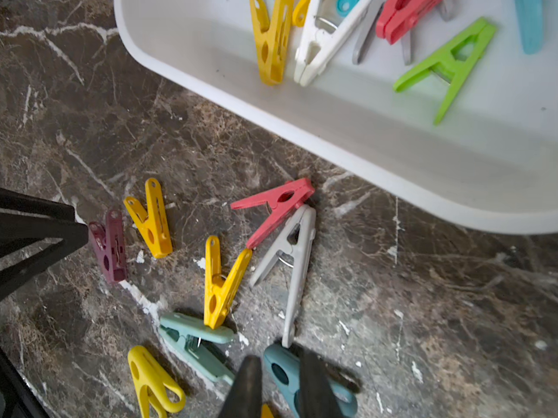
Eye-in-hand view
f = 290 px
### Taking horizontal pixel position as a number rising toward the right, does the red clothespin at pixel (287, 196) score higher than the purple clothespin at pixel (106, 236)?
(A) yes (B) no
A

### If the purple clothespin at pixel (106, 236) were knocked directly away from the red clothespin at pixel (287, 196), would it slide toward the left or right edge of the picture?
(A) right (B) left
B

